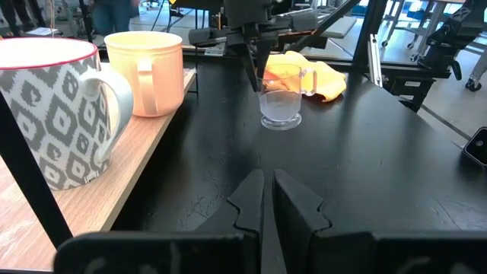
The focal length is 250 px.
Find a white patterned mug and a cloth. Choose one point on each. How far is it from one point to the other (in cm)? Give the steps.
White patterned mug: pixel (53, 79), depth ≈ 13.8 cm
Cloth: pixel (330, 81), depth ≈ 55.8 cm
Offset in the image plane ≈ 31.8 cm
Depth offset = 55.8 - 13.8 = 42.0 cm
Straight-line distance = √(offset in the image plane² + depth offset²) = √(31.8² + 42.0²) = 52.7 cm
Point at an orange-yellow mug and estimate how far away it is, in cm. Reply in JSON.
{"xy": [144, 52], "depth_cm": 25.5}
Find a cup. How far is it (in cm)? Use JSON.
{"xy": [281, 91], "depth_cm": 38.3}
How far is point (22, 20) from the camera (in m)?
3.92
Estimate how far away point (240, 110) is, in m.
0.46
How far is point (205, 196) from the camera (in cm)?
26.9
